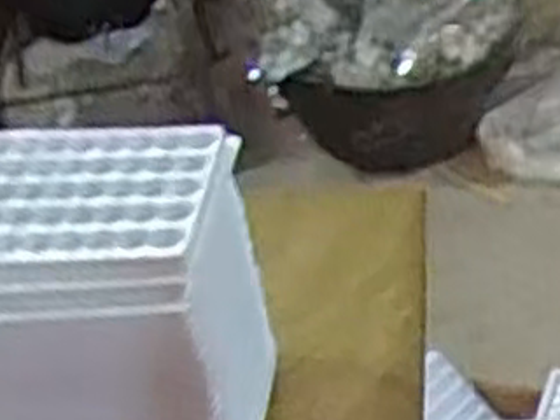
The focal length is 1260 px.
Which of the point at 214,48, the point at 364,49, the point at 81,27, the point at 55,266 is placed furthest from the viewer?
the point at 214,48

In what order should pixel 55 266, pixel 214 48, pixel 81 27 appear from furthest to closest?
pixel 214 48 → pixel 81 27 → pixel 55 266

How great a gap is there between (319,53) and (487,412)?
812 millimetres

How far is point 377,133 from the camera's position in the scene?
188.4 cm

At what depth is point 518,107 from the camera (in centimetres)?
186.2

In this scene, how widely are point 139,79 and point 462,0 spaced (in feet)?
2.059

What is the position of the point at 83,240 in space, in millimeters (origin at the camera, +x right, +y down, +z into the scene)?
(-68, 11, 443)

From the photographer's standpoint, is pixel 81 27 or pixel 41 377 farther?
pixel 81 27

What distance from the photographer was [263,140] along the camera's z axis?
97.21 inches

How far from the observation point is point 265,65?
1800 millimetres

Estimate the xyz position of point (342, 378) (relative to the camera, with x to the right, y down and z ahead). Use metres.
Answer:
(0.026, 0.072, 0.536)

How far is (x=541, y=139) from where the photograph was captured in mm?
1818

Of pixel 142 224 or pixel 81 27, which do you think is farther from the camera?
pixel 81 27

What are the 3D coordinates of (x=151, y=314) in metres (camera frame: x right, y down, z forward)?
(-0.043, 0.035, 0.429)

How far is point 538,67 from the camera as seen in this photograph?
1.895 meters

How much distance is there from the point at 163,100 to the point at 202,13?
16.6cm

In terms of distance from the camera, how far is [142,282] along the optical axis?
427 millimetres

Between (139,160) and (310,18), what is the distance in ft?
4.421

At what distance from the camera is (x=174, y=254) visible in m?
0.429

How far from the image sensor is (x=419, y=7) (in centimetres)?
173.3

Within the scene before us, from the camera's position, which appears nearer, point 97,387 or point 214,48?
point 97,387

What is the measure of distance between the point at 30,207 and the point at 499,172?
1390 mm

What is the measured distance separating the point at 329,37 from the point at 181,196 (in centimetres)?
135.9
